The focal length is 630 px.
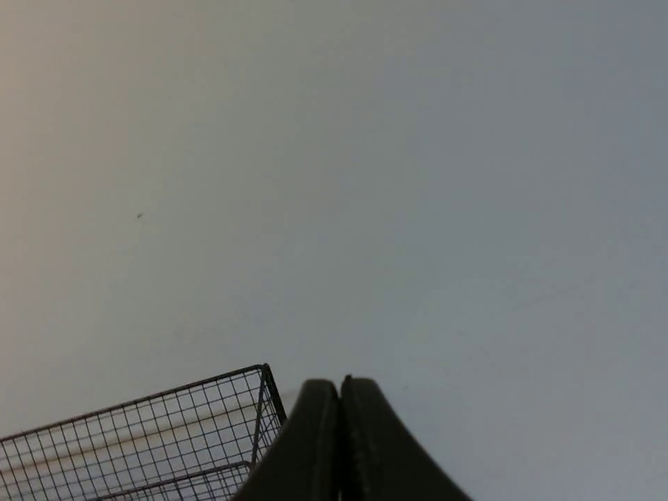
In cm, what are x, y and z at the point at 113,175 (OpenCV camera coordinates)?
(-20.2, -6.9, 57.7)

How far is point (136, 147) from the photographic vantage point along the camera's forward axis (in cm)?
57.0

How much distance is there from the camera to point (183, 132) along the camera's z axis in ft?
1.852

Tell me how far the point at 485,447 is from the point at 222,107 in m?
0.387

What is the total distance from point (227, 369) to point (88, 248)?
17.4 centimetres

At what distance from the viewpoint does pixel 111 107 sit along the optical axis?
565 millimetres

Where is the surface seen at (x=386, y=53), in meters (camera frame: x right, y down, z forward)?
(0.044, -0.167, 0.540)

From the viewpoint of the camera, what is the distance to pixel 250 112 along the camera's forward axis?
0.557 meters

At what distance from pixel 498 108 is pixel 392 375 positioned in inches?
9.96

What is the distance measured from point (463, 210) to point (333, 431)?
476 millimetres

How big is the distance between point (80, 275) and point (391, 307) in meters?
0.296

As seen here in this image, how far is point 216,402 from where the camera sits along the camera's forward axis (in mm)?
606

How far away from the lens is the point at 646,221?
1.746 feet

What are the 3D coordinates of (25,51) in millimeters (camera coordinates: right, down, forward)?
(-274, -177, 561)

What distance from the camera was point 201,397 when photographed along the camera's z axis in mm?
607

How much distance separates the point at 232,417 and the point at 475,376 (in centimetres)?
23.4

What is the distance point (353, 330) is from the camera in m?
0.580

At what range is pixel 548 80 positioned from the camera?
20.94 inches
